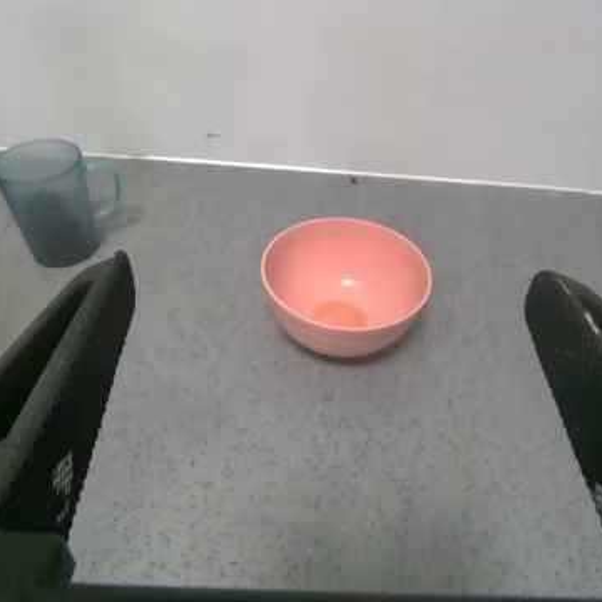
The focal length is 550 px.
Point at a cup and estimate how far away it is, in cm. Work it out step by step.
Position in the image: (40, 169)
Opposite edges: (38, 141), (94, 252)
Span in pixels = sqrt((94 - 38)^2 + (252 - 141)^2) = 124 px
Real span: about 12.4 cm
Depth = focal length * real span / span in pixels = 550 * 12.4 / 124 = 55.0 cm
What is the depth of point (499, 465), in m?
0.415
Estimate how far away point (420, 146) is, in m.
0.697
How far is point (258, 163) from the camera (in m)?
0.733
